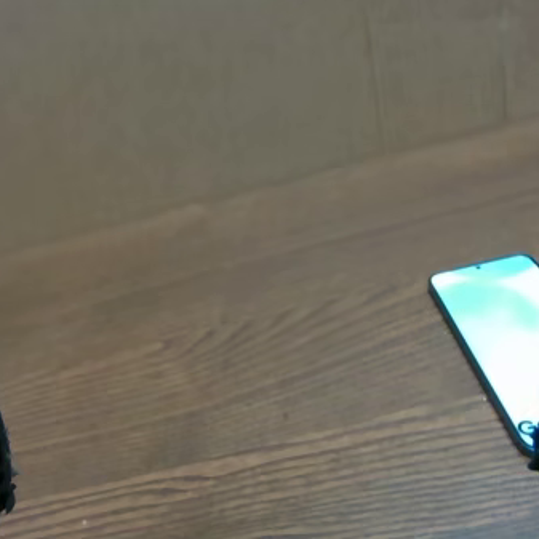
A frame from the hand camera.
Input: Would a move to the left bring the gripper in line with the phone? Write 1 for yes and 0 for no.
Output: 0
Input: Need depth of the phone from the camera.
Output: Roughly 30.0 centimetres.
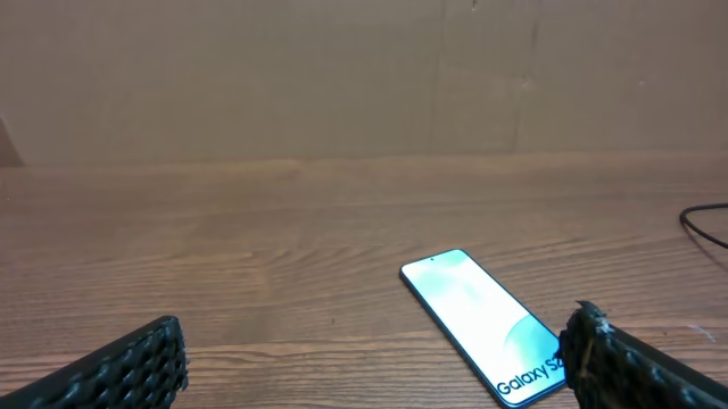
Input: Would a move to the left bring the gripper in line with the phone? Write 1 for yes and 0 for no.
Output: 0
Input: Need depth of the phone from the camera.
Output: Roughly 28.7 centimetres.
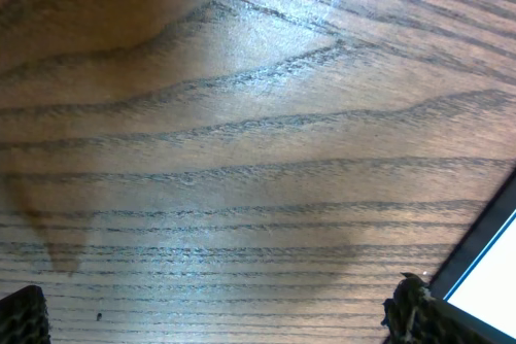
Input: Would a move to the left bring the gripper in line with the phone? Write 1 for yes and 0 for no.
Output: 0
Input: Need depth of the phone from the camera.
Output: Roughly 12.5 centimetres.
